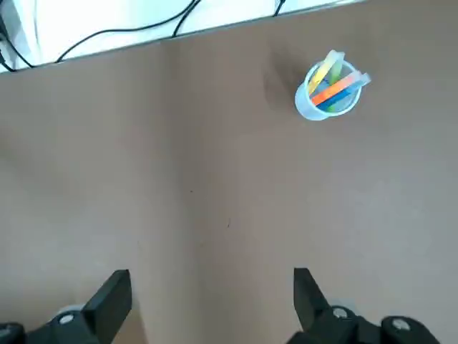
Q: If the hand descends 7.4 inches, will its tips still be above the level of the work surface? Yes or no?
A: Yes
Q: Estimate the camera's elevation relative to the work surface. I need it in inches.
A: 21.7 inches
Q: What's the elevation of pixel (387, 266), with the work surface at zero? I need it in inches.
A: 0.0 inches
